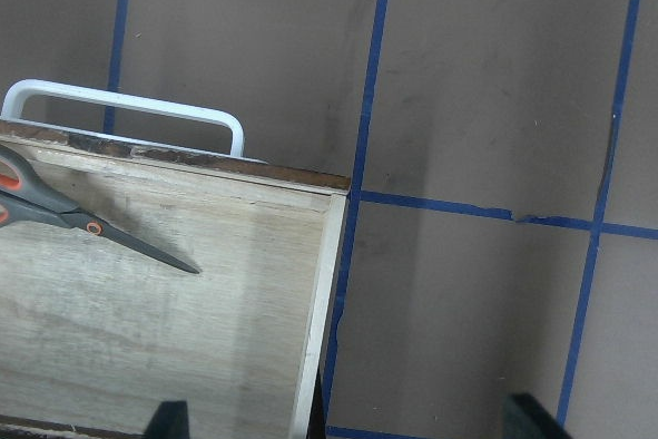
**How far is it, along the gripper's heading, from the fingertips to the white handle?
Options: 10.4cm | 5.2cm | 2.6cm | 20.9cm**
20.9cm

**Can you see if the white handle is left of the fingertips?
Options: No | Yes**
Yes

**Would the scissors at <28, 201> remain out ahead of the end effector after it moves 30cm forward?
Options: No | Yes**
No

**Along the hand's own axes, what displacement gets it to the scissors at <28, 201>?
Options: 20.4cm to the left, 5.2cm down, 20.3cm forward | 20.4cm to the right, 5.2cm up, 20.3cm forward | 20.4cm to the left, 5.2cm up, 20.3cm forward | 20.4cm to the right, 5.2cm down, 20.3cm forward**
20.4cm to the left, 5.2cm up, 20.3cm forward

